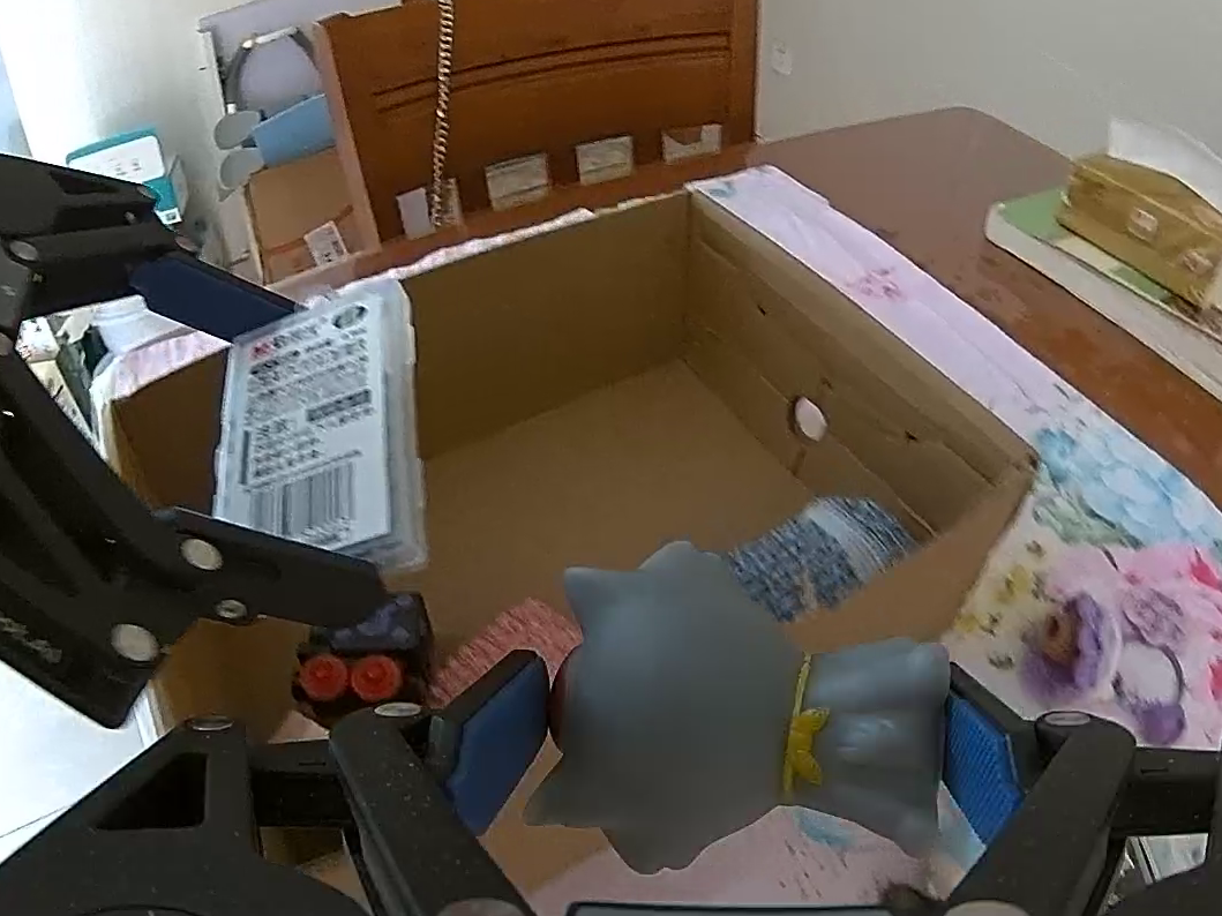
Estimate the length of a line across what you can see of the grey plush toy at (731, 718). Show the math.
True size ≈ 6.3 cm
Edges: (556, 690), (940, 753)
Size in pixels = √((940 - 556)² + (753 - 690)²) = 389 px
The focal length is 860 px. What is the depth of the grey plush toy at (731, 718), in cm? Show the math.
Depth = focal length × true size / size in pixels = 860 × 6.3 / 389 = 13.9 cm
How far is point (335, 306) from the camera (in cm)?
21.8
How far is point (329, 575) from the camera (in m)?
0.163
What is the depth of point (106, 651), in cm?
11.2
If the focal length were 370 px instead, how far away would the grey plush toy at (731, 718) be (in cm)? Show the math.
Depth = focal length × true size / size in pixels = 370 × 6.3 / 389 = 6.0 cm
